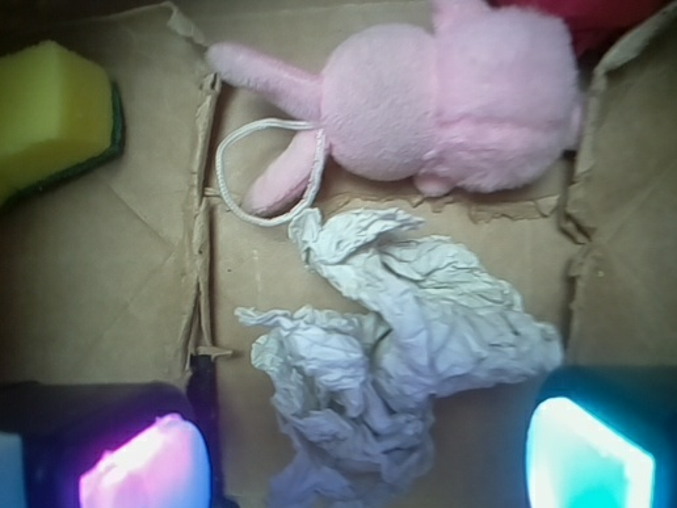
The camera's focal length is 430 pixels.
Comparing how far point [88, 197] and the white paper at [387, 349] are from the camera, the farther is point [88, 197].
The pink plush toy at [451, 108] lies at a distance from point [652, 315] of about 8.7cm.
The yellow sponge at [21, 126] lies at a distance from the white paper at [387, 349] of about 10.8cm.
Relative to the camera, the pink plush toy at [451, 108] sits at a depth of 9.5cm.
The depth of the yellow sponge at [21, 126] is 10.8cm.
